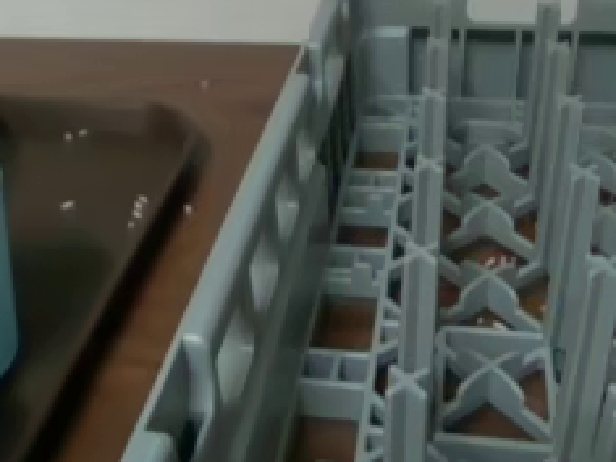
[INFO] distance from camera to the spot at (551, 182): 392 mm
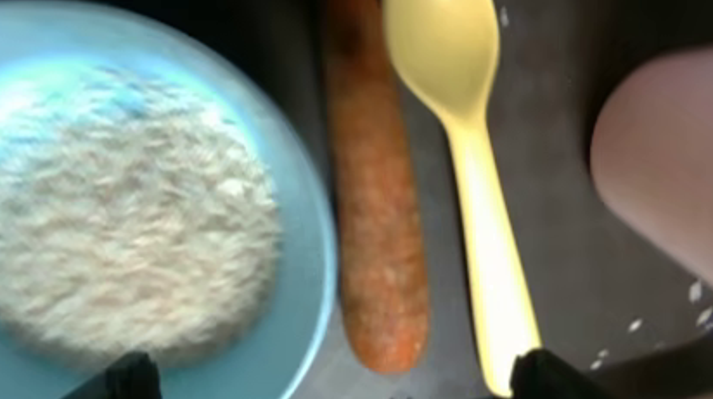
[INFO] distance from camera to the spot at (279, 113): 167 mm
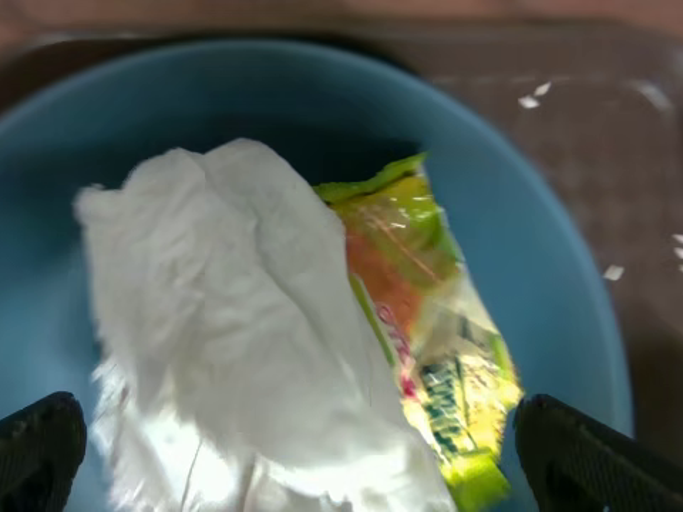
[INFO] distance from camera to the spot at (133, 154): 131 mm
